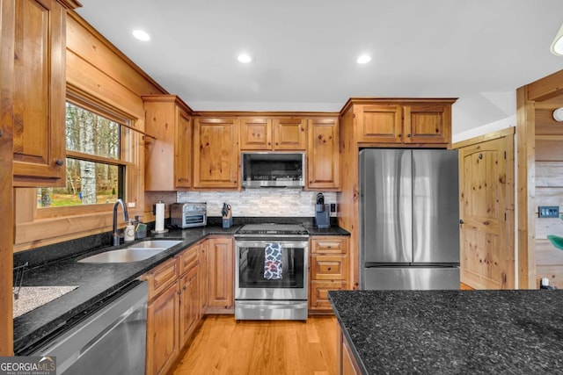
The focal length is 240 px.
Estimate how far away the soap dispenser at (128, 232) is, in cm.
203.7
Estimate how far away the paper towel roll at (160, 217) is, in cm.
252.3
